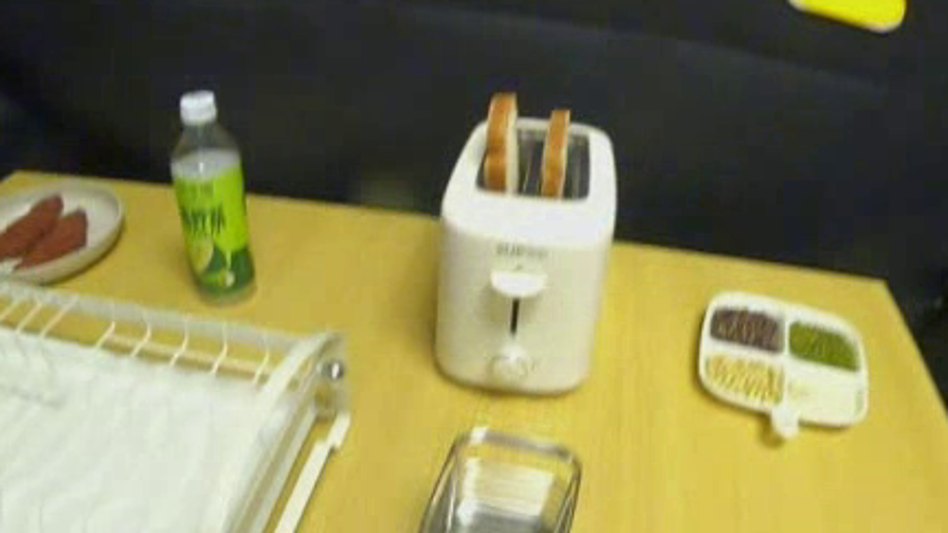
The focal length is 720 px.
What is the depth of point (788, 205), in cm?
84.3
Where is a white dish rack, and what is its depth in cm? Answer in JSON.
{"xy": [64, 430], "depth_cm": 48.8}
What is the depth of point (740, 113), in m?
0.772
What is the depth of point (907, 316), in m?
0.949
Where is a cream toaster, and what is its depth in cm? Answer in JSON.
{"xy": [524, 238], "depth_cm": 48.2}
